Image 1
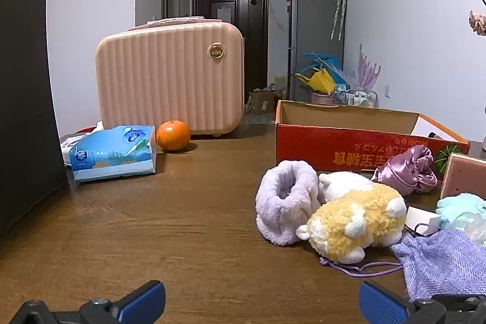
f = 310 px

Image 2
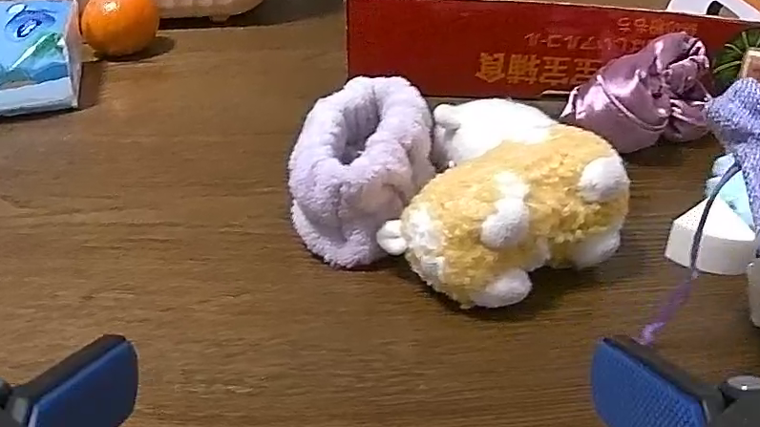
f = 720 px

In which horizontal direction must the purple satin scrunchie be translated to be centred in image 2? Left
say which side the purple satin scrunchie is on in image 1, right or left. Right
